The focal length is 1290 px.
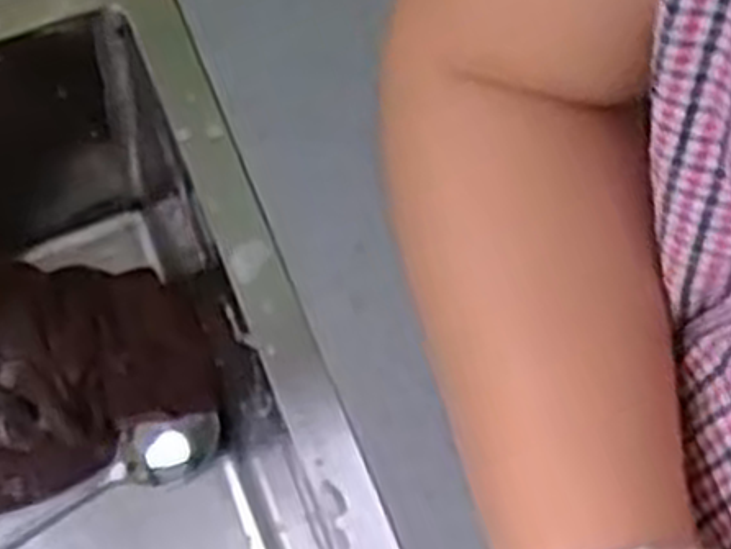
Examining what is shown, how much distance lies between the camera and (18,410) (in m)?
0.699

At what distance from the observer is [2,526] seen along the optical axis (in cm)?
69.8

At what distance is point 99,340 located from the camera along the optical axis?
696 millimetres

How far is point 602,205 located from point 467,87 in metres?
0.049

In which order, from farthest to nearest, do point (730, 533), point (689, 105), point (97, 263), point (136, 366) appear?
1. point (97, 263)
2. point (136, 366)
3. point (730, 533)
4. point (689, 105)

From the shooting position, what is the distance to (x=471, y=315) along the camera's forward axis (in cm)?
38.7

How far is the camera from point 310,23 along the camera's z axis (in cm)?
58.8

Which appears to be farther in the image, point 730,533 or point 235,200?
point 235,200

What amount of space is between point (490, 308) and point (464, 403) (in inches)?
1.83

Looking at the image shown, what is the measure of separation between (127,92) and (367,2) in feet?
0.462

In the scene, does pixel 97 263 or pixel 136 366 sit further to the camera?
pixel 97 263

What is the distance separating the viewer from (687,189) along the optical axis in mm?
330

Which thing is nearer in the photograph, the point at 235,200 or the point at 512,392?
the point at 512,392

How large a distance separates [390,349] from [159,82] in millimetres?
157

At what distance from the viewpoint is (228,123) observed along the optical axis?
0.574 meters

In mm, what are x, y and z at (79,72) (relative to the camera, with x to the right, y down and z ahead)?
(-138, -97, 613)

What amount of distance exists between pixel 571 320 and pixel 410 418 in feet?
0.523

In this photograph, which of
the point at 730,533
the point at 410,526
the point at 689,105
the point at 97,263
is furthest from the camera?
the point at 97,263

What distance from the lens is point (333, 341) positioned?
52.6 centimetres

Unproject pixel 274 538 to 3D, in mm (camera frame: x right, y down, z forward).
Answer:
(-49, 142, 702)

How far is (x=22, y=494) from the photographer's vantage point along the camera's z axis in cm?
70.2

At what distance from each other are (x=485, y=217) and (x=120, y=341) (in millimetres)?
366

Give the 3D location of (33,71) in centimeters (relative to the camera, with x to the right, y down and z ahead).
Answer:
(-15.6, -9.5, 59.5)
